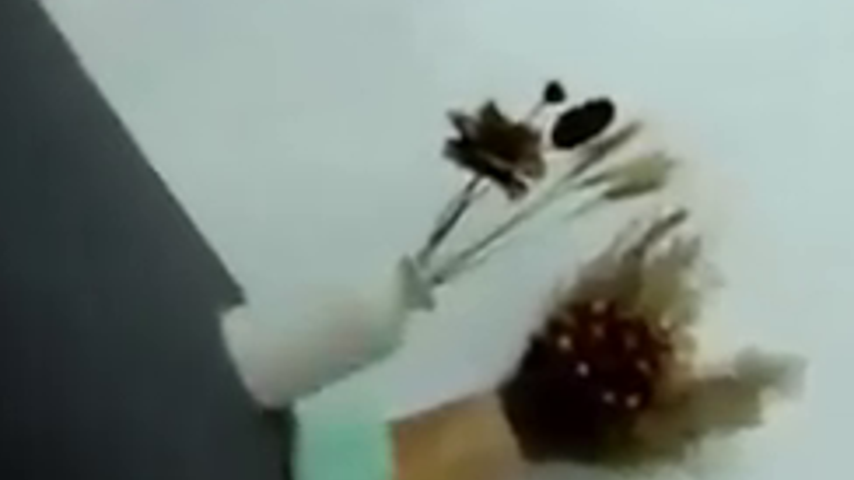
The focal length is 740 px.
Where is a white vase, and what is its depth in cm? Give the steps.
Location: (295, 341)
Opposite edges: (314, 291), (353, 369)
Apparent span = √((353 − 314)² + (369 − 291)²) = 87 px
Physical span ≈ 5.8 cm
Depth = focal length × physical span ÷ apparent span = 740 × 5.8 ÷ 87 = 49.3 cm
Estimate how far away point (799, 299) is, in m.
0.58
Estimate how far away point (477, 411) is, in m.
0.46
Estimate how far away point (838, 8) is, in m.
0.73
